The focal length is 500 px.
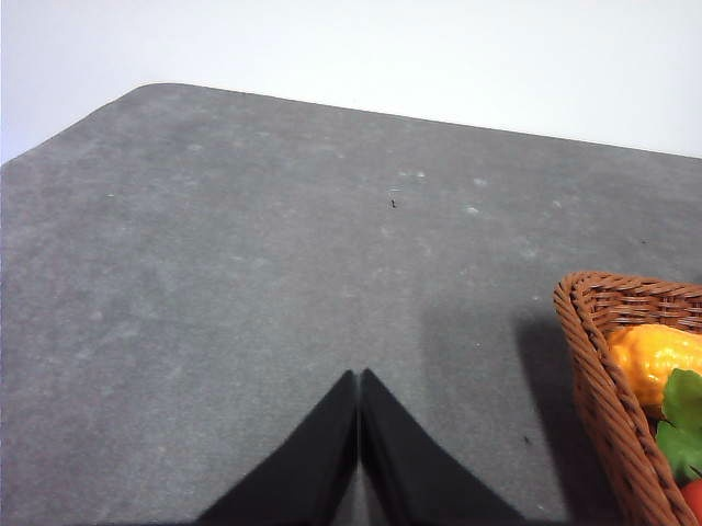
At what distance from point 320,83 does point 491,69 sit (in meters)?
0.236

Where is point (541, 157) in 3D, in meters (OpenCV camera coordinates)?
(0.228, -0.136, 0.646)

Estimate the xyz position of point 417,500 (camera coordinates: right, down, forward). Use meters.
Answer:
(0.008, 0.034, 0.072)

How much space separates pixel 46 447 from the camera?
22.5cm

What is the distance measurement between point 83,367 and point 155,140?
0.329 metres

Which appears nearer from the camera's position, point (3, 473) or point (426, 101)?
point (3, 473)

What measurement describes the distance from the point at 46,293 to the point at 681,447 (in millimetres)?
350

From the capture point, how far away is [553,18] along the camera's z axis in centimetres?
64.1

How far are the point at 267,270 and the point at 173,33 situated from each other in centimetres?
48.0

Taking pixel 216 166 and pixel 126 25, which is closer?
pixel 216 166

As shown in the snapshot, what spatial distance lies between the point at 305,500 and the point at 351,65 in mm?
687

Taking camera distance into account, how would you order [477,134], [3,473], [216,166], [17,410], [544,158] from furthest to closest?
[477,134], [544,158], [216,166], [17,410], [3,473]

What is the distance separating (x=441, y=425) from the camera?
0.872ft

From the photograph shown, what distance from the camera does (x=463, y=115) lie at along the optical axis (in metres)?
0.716

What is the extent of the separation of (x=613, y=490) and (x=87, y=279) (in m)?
0.323

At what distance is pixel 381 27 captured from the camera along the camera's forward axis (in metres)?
0.659

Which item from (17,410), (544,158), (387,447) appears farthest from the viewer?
(544,158)

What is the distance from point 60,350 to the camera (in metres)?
0.273

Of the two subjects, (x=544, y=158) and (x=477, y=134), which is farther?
(x=477, y=134)

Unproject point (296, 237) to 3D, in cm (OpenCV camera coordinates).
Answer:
(-5.6, -2.1, 40.5)

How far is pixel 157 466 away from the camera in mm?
225

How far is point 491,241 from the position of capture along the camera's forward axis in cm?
44.3

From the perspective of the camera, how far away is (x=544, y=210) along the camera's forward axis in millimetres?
509
